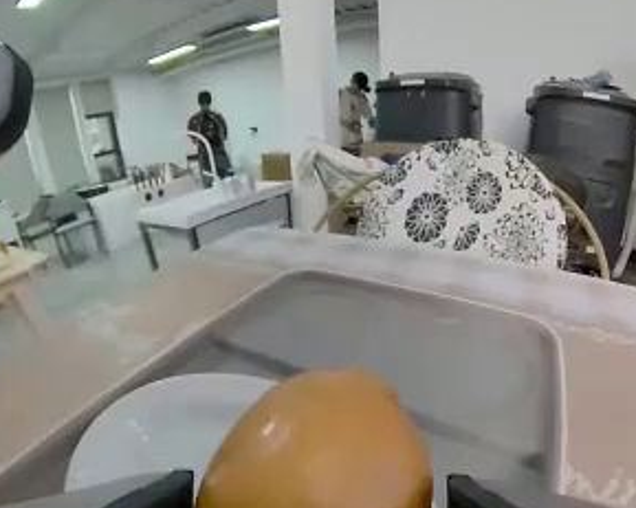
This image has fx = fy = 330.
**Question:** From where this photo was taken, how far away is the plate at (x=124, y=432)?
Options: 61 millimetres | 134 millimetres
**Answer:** 134 millimetres

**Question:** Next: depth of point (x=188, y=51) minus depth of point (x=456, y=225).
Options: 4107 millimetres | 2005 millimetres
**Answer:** 4107 millimetres

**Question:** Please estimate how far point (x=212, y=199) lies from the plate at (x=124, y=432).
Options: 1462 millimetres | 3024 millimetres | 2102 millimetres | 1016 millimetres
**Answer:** 1462 millimetres

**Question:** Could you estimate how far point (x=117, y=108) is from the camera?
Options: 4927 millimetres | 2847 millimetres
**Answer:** 4927 millimetres

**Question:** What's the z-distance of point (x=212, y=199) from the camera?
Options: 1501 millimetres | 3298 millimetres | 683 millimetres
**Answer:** 1501 millimetres

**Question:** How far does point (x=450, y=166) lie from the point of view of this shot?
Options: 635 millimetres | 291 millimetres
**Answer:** 635 millimetres

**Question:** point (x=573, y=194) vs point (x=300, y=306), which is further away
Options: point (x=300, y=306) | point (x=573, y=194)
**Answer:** point (x=573, y=194)

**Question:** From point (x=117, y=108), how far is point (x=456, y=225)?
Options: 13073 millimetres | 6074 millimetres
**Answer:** 6074 millimetres

